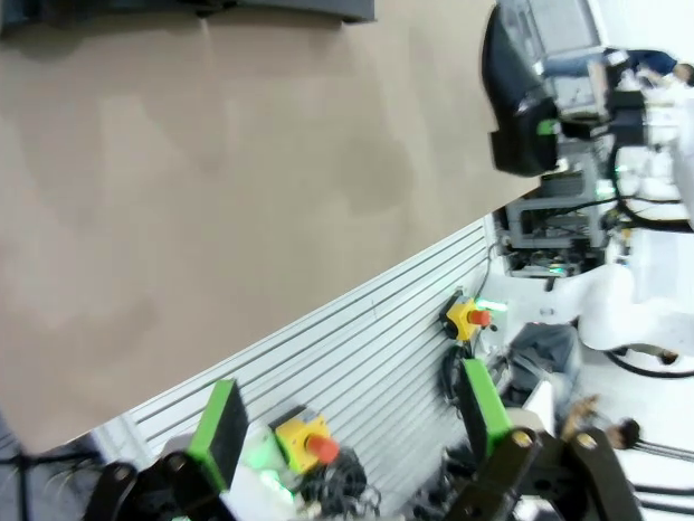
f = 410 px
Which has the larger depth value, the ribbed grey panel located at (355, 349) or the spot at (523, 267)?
The more distant is the spot at (523, 267).

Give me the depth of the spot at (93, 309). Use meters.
Around 0.316 meters.

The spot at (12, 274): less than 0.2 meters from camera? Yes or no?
no

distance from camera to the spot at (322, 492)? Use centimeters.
It's roughly 64.5 centimeters from the lens.

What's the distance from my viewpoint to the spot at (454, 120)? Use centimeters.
72.0 centimeters or so.

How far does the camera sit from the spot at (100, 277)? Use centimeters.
Around 32.1 centimeters.

